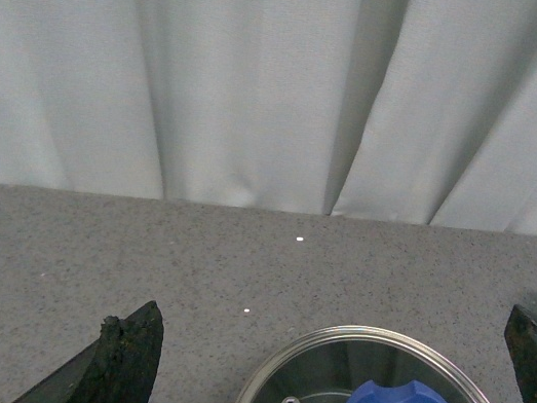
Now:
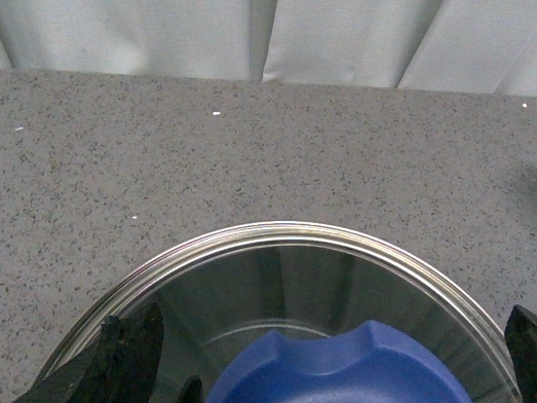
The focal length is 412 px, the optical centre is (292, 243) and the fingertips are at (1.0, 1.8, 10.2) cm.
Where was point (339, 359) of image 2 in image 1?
[399, 398]
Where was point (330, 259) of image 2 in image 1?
[382, 350]
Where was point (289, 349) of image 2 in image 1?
[377, 393]
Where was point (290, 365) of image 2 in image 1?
[378, 397]
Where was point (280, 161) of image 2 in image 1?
[344, 277]
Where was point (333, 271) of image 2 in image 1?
[383, 358]
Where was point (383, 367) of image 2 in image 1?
out of view
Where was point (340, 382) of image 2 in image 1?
out of view
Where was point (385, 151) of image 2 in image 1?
[419, 273]
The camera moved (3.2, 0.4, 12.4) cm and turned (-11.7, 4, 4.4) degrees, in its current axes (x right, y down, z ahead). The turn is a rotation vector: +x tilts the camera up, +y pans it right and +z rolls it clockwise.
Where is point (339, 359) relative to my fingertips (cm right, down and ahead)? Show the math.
Match in image 1: (399, 398)
Lens distortion: small
With the camera's turn undone = (399, 398) rotated by (11.7, -4, -4.4) degrees = (372, 299)
Parallax in y = 299 - 359 = -60 px
Pixels from centre = 299 - 243 = 56 px
Depth = (focal length * move down - pixels from centre * move ahead) / parallax = (412 * 0.4 - 56 * 12.4) / (-60) = (164.8 - 694.4) / (-60) = -529.6 / (-60) = 8.8 cm
Right of the camera = (x - centre x) * depth / focal length = (339 - 292) * 8.8 / 412 = 1.0 cm
Down from the camera = (y - centre y) * depth / focal length = (359 - 243) * 8.8 / 412 = 2.5 cm
From the fingertips = (right, down, depth) - fingertips = (1.0, 2.5, 8.8) - (1.0, 1.8, 10.2) = (0.0, 0.7, -1.4) cm
Would the fingertips close on that exact spot? yes
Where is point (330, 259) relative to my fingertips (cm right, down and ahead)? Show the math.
Match in image 1: (382, 350)
Lens distortion: small, but the parallax is too slight for a reliable depth
Depth ~ 16.2 cm
Right of the camera = (x - centre x) * depth / focal length = (330 - 292) * 16.2 / 412 = 1.5 cm
Down from the camera = (y - centre y) * depth / focal length = (259 - 243) * 16.2 / 412 = 0.6 cm
From the fingertips = (right, down, depth) - fingertips = (1.5, 0.6, 16.2) - (1.0, 1.8, 10.2) = (0.5, -1.2, 6.0) cm
Would the fingertips close on that exact spot? no
